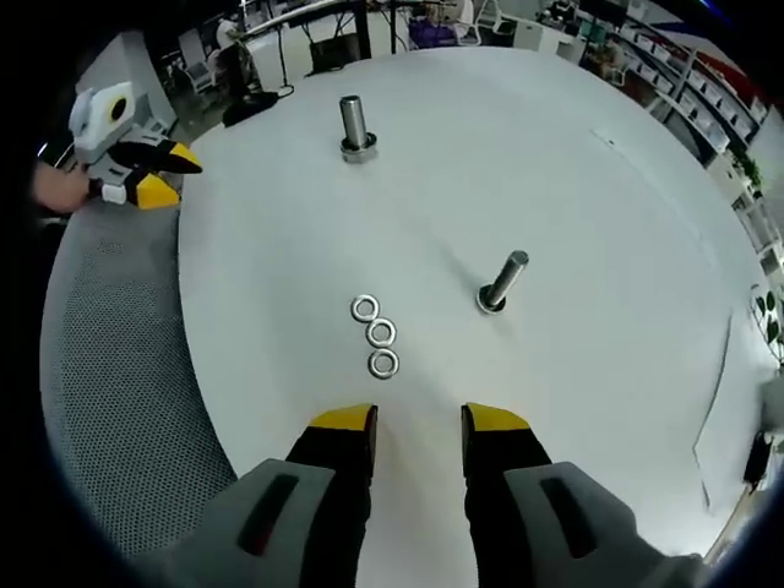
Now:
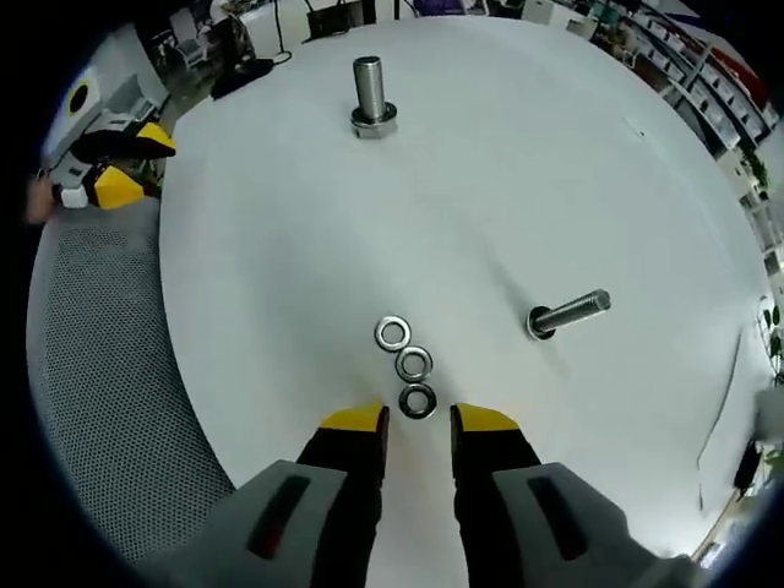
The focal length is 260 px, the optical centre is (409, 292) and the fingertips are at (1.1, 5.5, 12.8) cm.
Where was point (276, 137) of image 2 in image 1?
[279, 163]
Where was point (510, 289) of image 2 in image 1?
[465, 278]
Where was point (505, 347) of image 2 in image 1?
[461, 323]
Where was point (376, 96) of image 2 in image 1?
[359, 127]
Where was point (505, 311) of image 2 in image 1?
[461, 296]
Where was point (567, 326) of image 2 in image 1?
[507, 291]
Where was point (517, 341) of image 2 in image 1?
[472, 317]
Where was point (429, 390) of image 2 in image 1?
[394, 355]
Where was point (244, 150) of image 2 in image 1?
[252, 173]
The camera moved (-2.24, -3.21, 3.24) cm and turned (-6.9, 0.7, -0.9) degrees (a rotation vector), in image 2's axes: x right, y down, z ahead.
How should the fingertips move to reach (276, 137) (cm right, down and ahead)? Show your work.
Same point in image 1: (279, 163)
Lens distortion: too large to triangulate
Estimated depth ≈ 18.6 cm
Right of the camera ≈ -12.4 cm
Down from the camera ≈ -14.4 cm
Offset = (right, down, depth) − fingertips = (-12.4, -14.4, 18.6) − (1.1, 5.5, 12.8) = (-13.5, -19.9, 5.8) cm
Would the fingertips close on that exact spot? no
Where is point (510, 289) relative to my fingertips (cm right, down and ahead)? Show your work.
Same point in image 1: (465, 278)
Lens distortion: too large to triangulate
Estimated depth ≈ 14.4 cm
Right of the camera ≈ 5.9 cm
Down from the camera ≈ -0.2 cm
Offset = (right, down, depth) − fingertips = (5.9, -0.2, 14.4) − (1.1, 5.5, 12.8) = (4.8, -5.7, 1.6) cm
Would the fingertips close on that exact spot? no
